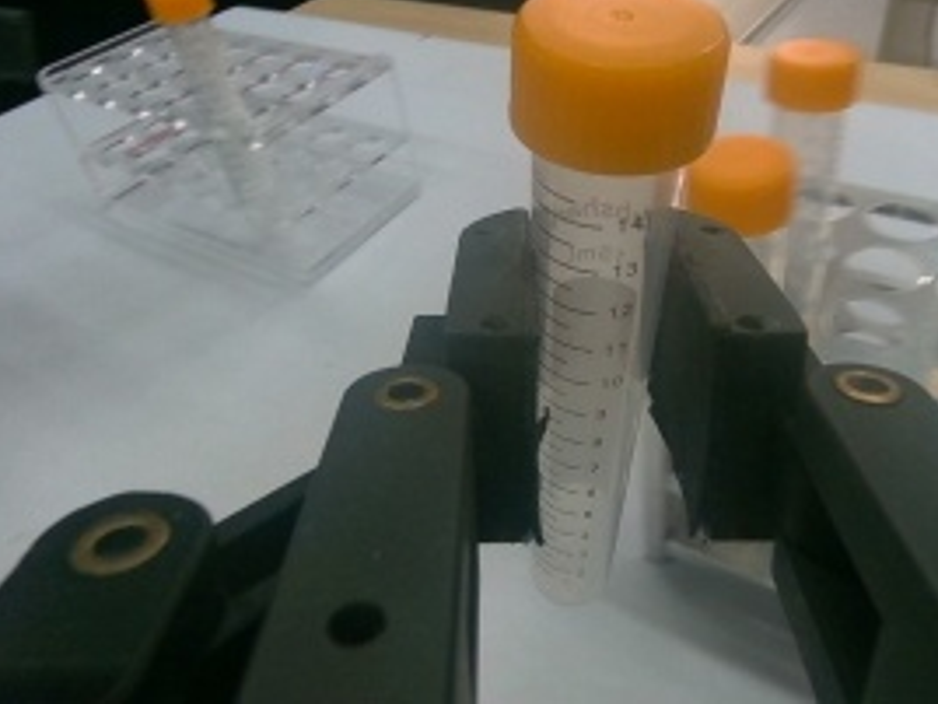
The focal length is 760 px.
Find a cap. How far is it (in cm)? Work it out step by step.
Location: (813, 68)
Edge pixels: (768, 75), (859, 75)
Span in pixels = 859 - 768 = 91 px
Physical span ≈ 2.0 cm
Depth = focal length * physical span / span in pixels = 760 * 2.0 / 91 = 16.7 cm
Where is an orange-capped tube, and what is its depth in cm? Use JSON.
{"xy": [617, 40], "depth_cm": 6.2}
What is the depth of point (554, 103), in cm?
6.4
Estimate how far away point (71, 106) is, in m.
0.508
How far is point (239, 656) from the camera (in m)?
0.058
